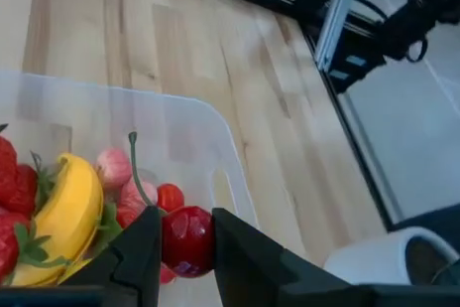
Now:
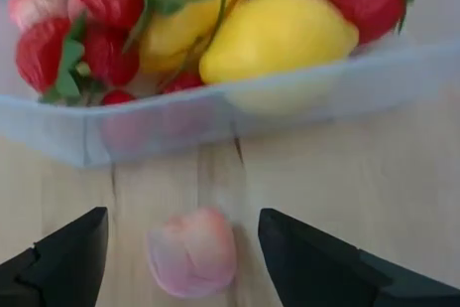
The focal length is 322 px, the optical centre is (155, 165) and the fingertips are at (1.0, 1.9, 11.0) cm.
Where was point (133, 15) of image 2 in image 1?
[6, 270]
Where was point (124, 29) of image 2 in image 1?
out of view
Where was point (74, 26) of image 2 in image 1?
out of view
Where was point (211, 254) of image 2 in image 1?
out of view
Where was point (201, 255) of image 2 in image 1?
out of view
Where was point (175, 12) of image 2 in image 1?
[35, 267]
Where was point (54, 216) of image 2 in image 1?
out of view
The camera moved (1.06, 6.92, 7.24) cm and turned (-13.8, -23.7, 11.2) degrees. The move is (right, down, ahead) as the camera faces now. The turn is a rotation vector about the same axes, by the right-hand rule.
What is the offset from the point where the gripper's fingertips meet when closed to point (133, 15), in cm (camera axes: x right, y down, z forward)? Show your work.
In image 1: (6, 270)
Lens distortion: small
Corrected for the turn = (6, 270) rotated by (13.8, 23.7, -11.2) degrees = (165, 195)
Shift in y = 195 - 15 = 180 px
Pixels from centre = 195 - 165 = 30 px
Depth = (focal length · move down - pixels from centre · move ahead) / shift = (322 · 6.92 - 30 · 7.24) / 180 = (2228.24 - 217.2) / 180 = 2011.04 / 180 = 11.2 cm
Right of the camera = (x - centre x) · depth / focal length = (133 - 155) · 11.2 / 322 = -0.8 cm
Down from the camera = (y - centre y) · depth / focal length = (15 - 165) · 11.2 / 322 = -5.2 cm
Offset = (right, down, depth) - fingertips = (-0.8, -5.2, 11.2) - (1.0, 1.9, 11.0) = (-1.8, -7.1, 0.2) cm
Between the fingers? no
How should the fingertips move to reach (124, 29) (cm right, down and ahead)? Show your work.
In image 1: out of view, so can't triangulate
Estimated depth ≈ 11.2 cm
Right of the camera = (x - centre x) · depth / focal length = (124 - 155) · 11.2 / 322 = -1.1 cm
Down from the camera = (y - centre y) · depth / focal length = (29 - 165) · 11.2 / 322 = -4.7 cm
Offset = (right, down, depth) - fingertips = (-1.1, -4.7, 11.2) - (1.0, 1.9, 11.0) = (-2.1, -6.6, 0.2) cm
Between the fingers? no
